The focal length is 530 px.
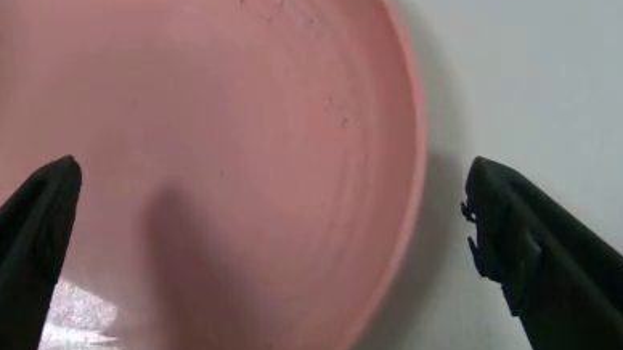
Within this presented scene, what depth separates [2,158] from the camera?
0.490ft

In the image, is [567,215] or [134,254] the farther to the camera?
[134,254]

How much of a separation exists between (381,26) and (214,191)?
0.206 feet

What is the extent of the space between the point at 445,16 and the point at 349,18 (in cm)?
2.7

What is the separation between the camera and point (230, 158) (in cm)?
14.5

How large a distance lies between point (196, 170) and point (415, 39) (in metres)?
0.072

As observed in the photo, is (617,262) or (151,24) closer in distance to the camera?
(617,262)

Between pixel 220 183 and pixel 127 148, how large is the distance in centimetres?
3.1

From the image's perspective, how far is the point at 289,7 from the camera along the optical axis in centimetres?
15.9

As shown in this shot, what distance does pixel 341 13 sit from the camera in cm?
15.4

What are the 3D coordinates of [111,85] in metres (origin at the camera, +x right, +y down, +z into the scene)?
(-0.061, -0.027, 0.154)

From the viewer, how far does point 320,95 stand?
5.87 inches

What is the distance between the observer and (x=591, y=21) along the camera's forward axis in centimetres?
15.2

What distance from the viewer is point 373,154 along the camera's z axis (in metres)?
0.143

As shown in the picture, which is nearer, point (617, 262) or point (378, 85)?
point (617, 262)

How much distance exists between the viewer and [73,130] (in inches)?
5.93

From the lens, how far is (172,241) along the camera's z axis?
0.139m

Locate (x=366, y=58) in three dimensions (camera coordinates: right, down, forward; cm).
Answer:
(1.4, -3.2, 14.8)

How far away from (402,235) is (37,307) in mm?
80

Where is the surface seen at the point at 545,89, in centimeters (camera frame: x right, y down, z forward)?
(6.0, -2.2, 14.7)

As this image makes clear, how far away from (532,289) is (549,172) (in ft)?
0.158
